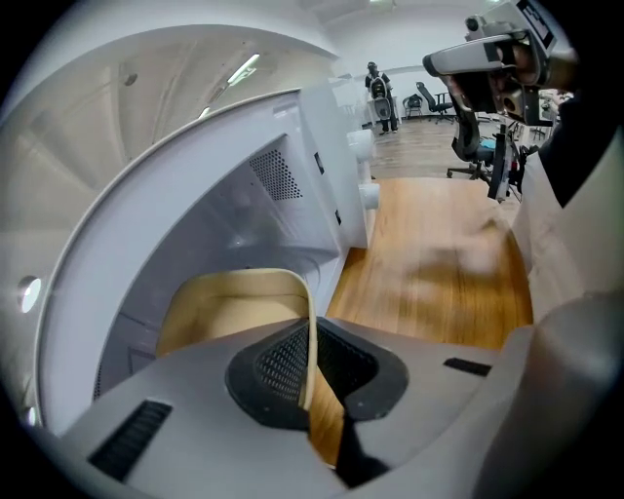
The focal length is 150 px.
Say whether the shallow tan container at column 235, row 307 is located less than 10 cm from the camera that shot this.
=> No
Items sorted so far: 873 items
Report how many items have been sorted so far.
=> So far, 873 items have been sorted.
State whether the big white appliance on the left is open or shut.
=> Open
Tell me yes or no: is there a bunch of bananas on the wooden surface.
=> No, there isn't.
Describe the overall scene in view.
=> A wide fisheye view shows a gripper with dark, textured fingers beside a tan object and a large white machine. A wooden surface stretches away to the right, with part of another robotic device above it. Office chairs and a dark upright figure are visible in the bright room behind.
